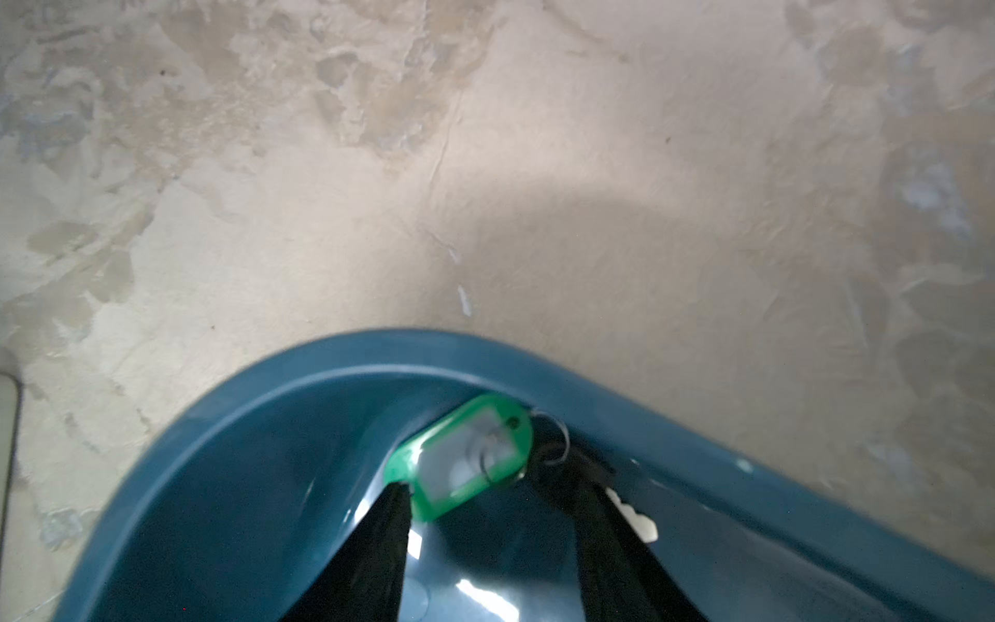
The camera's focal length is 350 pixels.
Input: In the image from the wrist camera, what shift lines the gripper up on the green tag, in mm? Don't use digits.
Output: five millimetres left, eight millimetres up
Input: Along the approach direction, how far is the green tag past the fingertips, in mm? Don't use digits.
Output: twelve millimetres
